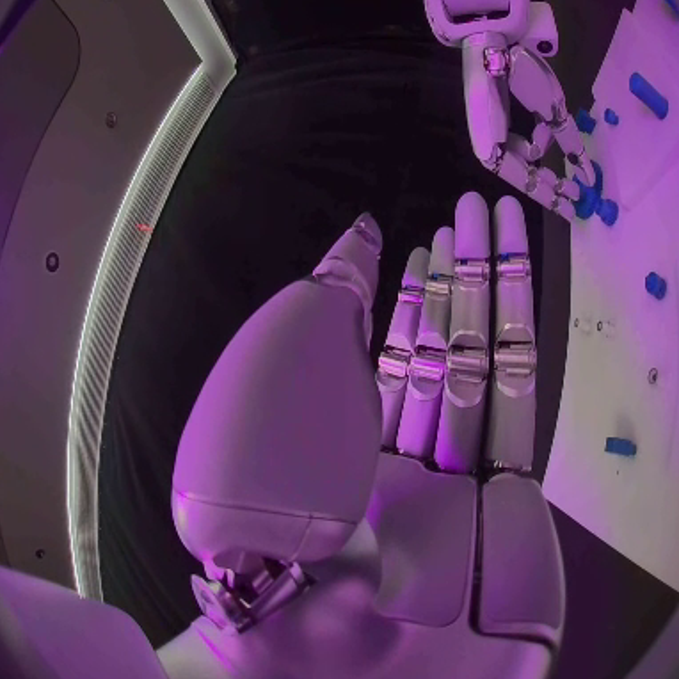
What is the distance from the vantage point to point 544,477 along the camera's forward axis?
206 mm

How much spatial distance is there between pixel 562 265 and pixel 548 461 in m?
0.21

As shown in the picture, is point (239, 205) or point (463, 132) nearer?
point (463, 132)

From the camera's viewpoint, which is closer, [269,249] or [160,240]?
[269,249]

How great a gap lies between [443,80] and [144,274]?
1584mm

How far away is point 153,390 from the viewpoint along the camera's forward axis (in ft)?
2.95

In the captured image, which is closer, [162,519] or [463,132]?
[463,132]

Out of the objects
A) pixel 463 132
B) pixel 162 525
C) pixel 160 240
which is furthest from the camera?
pixel 160 240

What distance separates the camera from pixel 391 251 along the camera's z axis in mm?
629

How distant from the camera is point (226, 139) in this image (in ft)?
3.14

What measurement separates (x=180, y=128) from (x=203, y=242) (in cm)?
71.9

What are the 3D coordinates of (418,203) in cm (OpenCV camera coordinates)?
(22.5, -30.8, 61.8)

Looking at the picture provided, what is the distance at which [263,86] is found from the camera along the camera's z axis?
3.084 ft

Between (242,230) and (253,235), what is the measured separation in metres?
0.06

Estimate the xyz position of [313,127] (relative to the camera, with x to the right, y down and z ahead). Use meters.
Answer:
(-0.105, -0.651, 0.780)

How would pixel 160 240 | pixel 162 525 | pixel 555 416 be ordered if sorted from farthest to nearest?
1. pixel 160 240
2. pixel 162 525
3. pixel 555 416

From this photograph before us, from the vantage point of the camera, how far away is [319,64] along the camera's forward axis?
0.84 meters

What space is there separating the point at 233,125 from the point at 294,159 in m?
0.53

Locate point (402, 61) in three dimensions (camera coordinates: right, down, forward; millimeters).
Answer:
(256, -913, 701)

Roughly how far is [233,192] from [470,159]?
89.2cm

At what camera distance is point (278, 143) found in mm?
827

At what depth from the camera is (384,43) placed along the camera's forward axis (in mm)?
744

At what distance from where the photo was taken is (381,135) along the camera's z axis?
0.68m
